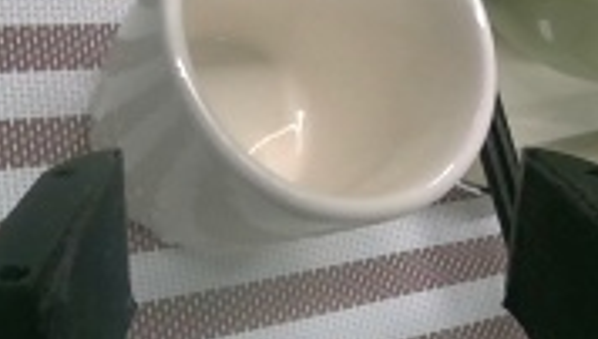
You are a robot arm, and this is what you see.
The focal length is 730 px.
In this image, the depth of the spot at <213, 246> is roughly 163 mm.
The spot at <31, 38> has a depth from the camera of 166 mm.
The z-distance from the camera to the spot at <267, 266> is 181 mm.
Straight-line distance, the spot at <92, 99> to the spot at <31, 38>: 20 mm.
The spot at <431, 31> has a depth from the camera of 142 mm.
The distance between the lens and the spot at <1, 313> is 67 mm.
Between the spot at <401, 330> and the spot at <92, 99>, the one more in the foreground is the spot at <92, 99>.
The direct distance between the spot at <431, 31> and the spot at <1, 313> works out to 100 mm.
